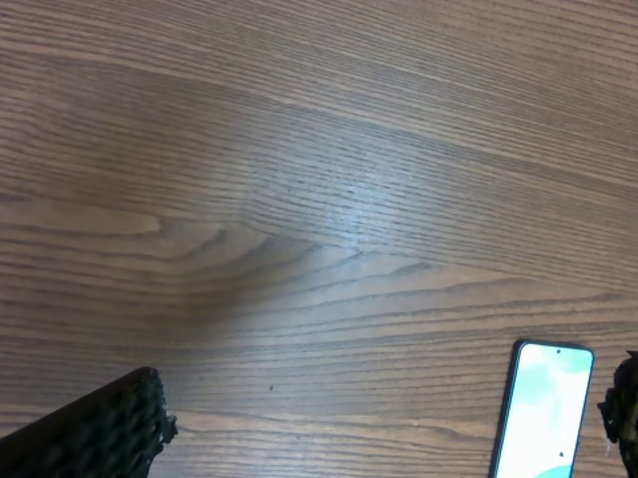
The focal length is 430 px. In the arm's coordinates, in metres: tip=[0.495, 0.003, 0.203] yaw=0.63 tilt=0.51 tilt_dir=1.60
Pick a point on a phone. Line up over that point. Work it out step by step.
Phone: at (550, 371)
Where the gripper would land: (281, 277)
Offset right in the image ≈ 0.216 m
Offset up in the image ≈ -0.082 m
Image right, in the arm's axes = (cos(yaw), sin(yaw)) = (cos(0.63), sin(0.63)) = (0.808, 0.589)
Image up, in the arm's axes = (-sin(yaw), cos(yaw)) = (-0.589, 0.808)
Move = offset right · image right + offset up · image up = 0.216 · (0.808, 0.589) + (-0.082) · (-0.589, 0.808) = (0.223, 0.061) m
New position = tip + move = (0.495, 0.003) + (0.223, 0.061) = (0.718, 0.064) m
Length of the move = √(0.223² + 0.061²) = 0.231 m
Lined up before the move (within 0.02 m)? 0.231 ≥ 0.02, so no
